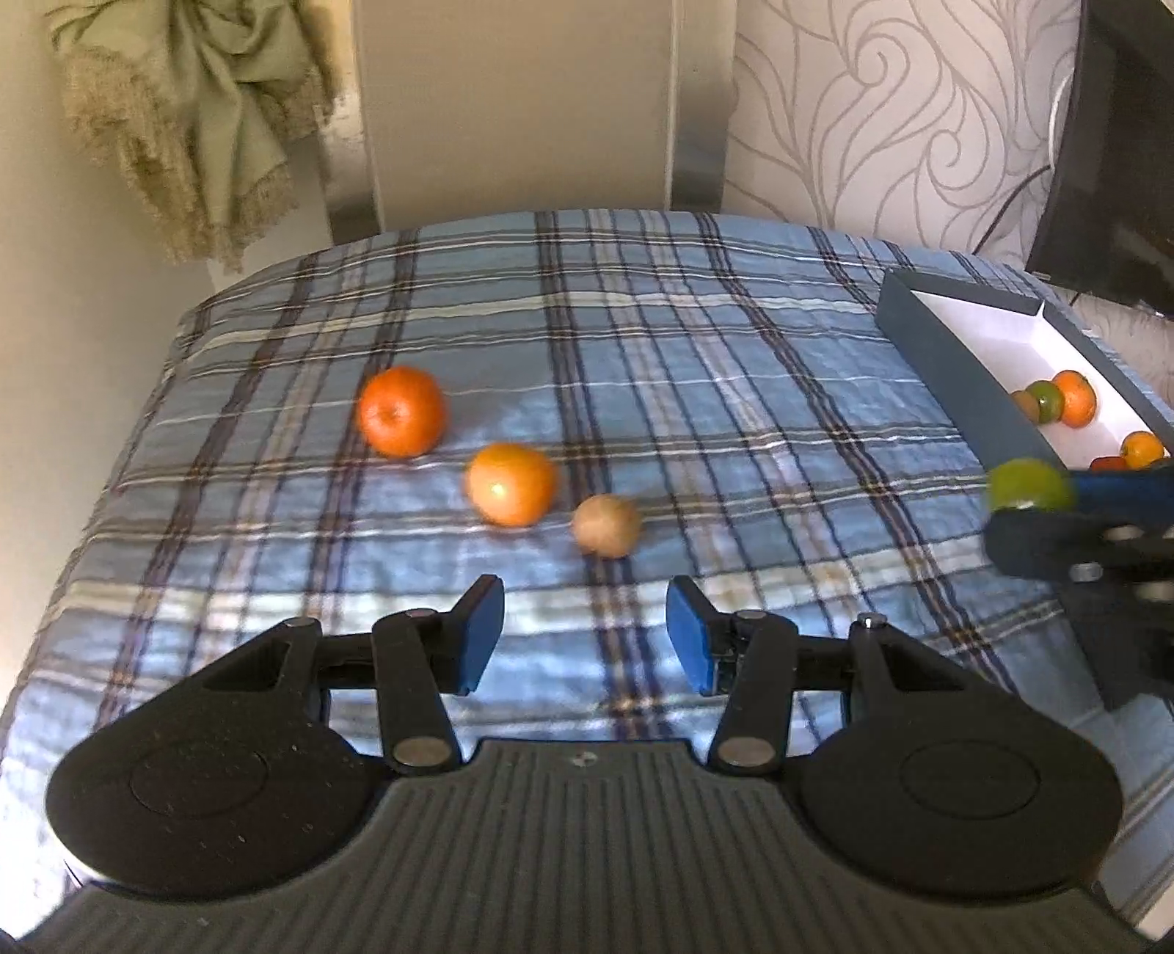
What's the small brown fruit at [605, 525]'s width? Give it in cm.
Best guess: 2.4 cm.
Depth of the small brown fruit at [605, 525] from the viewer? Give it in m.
Approximately 0.186 m.
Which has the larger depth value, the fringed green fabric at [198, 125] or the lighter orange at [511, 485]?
The fringed green fabric, it's more distant.
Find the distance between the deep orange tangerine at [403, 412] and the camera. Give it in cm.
Maybe 21.7 cm.
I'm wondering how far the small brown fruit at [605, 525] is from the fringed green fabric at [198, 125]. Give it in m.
Roughly 0.413 m in a straight line.
